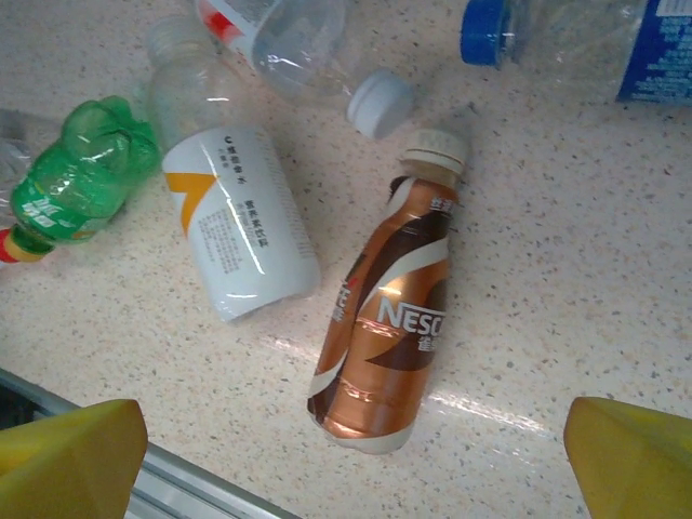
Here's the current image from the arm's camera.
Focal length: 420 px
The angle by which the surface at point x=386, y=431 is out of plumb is 50°.
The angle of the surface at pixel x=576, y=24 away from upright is 52°.
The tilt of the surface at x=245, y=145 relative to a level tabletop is 64°.
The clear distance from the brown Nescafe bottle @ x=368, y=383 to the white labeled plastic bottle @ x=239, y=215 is 0.019 m.
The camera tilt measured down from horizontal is 66°.
